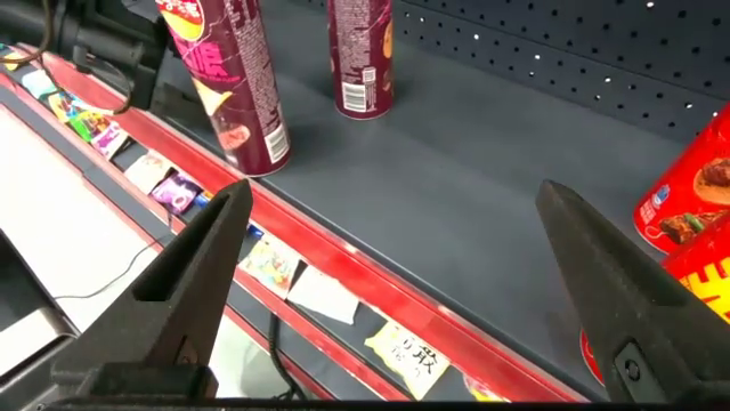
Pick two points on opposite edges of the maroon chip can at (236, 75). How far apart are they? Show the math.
Real size: about 5.9 cm
Edges: (198, 93), (269, 61)
Size in pixels = sqrt((269 - 198)^2 + (93 - 61)^2) = 78 px
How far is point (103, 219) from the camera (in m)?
1.484
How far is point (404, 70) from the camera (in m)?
0.468
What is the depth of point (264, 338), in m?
1.105
